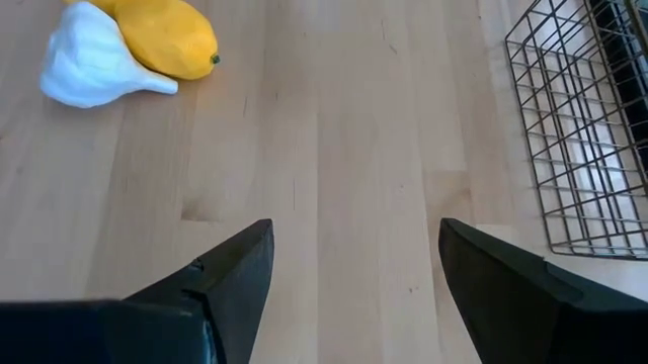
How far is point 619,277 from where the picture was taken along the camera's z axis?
1.015 ft

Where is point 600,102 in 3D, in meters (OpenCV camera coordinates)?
(0.325, -0.092, 0.381)

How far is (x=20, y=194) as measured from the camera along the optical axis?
0.646 ft

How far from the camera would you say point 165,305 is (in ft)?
0.19

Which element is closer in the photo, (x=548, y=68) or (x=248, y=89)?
(x=248, y=89)

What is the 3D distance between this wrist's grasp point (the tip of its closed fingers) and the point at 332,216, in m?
0.14

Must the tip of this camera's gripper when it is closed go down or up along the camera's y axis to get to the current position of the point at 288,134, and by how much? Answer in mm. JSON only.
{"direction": "up", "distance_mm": 55}

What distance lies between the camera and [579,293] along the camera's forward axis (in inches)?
2.38

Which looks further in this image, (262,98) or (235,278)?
(262,98)

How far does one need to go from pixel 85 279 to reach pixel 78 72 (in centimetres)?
12.1

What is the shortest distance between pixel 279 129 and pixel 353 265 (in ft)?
0.39

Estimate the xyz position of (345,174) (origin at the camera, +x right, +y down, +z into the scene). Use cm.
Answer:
(1.8, -0.6, 26.3)

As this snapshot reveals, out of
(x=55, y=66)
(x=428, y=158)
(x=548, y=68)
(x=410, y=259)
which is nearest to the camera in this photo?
(x=55, y=66)

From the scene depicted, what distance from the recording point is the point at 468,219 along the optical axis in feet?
0.92

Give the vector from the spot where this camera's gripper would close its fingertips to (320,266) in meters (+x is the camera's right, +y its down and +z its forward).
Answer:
(-0.012, 0.042, 0.125)

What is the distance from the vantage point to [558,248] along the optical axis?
300mm

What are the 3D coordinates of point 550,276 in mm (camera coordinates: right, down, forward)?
(47, 20, 67)

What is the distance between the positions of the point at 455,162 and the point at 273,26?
0.20m

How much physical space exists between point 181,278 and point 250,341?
0.03m

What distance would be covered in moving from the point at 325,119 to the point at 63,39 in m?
0.17

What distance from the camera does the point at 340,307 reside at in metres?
0.23

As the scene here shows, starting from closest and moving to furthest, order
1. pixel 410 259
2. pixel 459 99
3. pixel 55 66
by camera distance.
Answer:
pixel 55 66, pixel 410 259, pixel 459 99

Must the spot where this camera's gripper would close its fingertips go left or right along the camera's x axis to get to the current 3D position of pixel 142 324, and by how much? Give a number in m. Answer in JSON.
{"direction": "left", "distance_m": 0.034}

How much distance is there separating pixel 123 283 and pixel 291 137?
149 mm

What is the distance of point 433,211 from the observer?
275 mm

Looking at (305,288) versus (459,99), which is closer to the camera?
(305,288)

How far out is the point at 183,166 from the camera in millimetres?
229
